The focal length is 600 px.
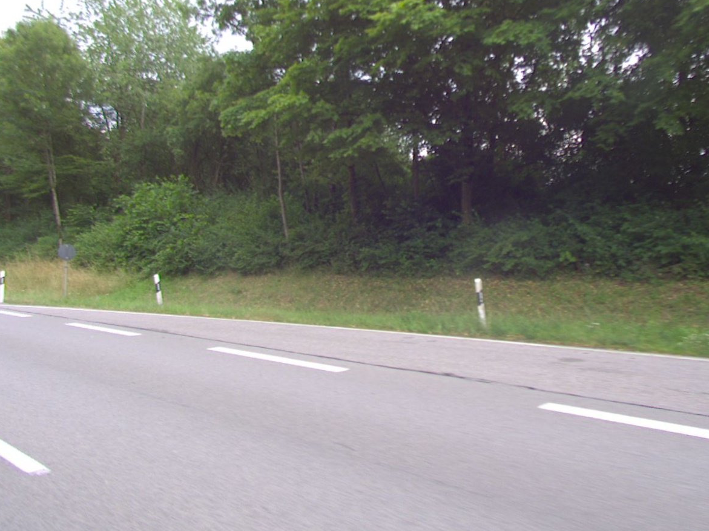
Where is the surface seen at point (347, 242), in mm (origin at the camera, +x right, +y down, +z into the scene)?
(-226, -747, 20505)

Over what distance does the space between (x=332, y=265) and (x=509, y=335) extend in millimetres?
10409

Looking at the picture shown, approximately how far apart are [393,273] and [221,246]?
814cm

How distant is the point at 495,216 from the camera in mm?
19737

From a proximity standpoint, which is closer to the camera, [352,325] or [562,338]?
[562,338]

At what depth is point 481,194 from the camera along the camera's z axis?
824 inches

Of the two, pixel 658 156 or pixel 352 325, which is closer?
pixel 352 325

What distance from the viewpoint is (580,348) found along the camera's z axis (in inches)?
363

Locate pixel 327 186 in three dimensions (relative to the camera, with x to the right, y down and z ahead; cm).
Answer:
(-106, -318, 2493)

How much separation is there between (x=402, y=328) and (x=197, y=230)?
47.9 feet

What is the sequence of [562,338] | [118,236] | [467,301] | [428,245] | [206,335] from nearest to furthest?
[562,338] → [206,335] → [467,301] → [428,245] → [118,236]

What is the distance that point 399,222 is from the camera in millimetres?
21744

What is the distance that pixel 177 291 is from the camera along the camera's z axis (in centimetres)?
2331

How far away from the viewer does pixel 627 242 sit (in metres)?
14.2

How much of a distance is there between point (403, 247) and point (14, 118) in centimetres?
2811

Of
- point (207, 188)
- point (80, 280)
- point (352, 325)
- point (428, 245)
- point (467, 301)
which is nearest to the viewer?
point (352, 325)

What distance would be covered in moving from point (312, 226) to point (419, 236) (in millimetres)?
4841

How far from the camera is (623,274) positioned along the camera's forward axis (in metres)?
14.2

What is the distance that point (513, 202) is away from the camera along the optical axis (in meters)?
19.5

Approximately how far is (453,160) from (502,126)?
179 cm

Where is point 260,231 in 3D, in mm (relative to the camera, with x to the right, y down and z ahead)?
(-3316, -1187, 21797)

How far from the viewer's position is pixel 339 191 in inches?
1011

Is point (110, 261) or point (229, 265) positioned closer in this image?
point (229, 265)
